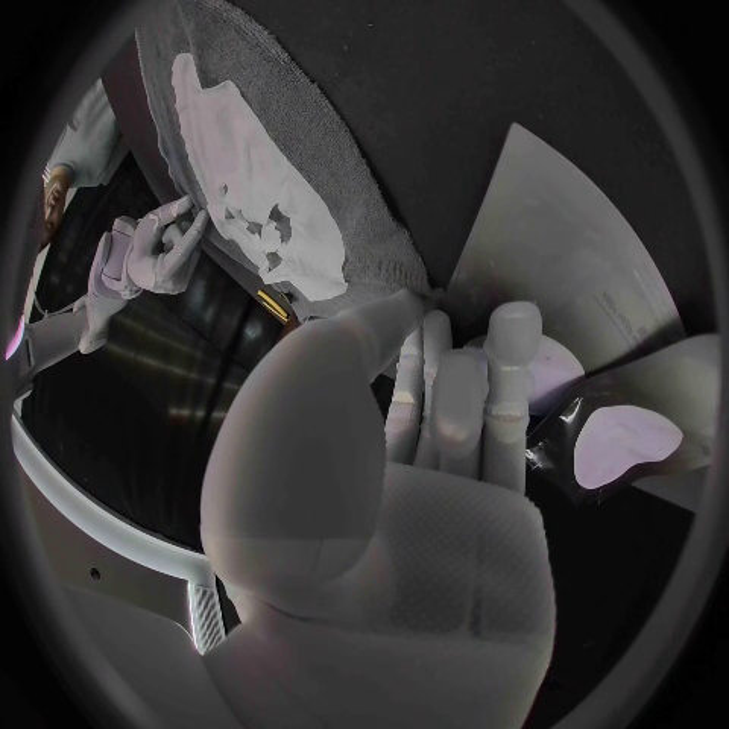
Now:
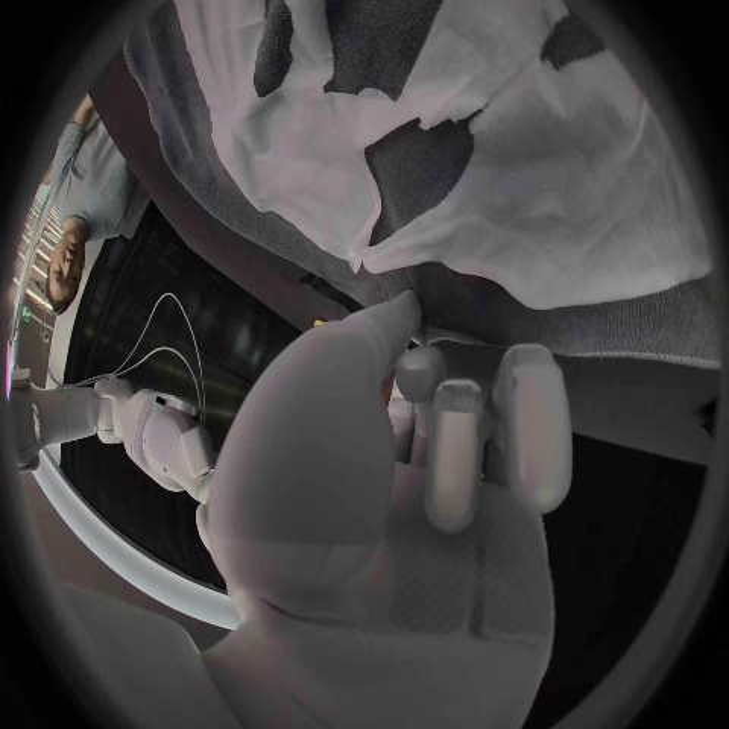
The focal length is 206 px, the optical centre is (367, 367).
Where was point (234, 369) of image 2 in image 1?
[190, 322]
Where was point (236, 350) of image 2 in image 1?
[191, 303]
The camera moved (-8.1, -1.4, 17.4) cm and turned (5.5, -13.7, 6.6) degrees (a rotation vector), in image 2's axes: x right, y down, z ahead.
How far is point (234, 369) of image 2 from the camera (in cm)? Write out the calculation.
Match in image 1: (190, 322)
Lens distortion: too large to triangulate
Depth by eye: about 89.5 cm
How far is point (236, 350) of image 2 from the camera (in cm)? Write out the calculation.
Match in image 1: (191, 303)
Lens distortion: too large to triangulate
Depth by eye: about 88.8 cm
